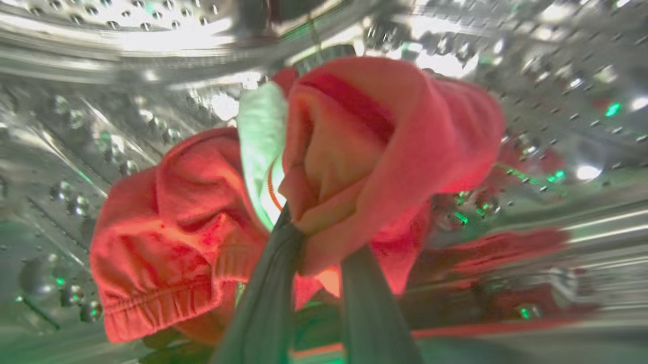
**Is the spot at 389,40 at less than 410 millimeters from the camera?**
Yes.

